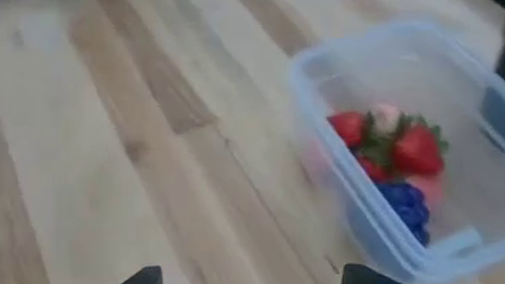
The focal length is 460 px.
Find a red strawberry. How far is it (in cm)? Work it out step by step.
Pixel: (347, 121)
Endpoints: (342, 113), (361, 140)
Size in the image = √((361 − 342)² + (140 − 113)²) = 33 px
Physical size ≈ 2.6 cm
Depth = focal length × physical size ÷ size in the image = 460 × 2.6 ÷ 33 = 36.2 cm
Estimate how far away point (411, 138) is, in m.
0.307
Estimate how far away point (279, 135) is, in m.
0.380
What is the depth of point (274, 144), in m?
0.376
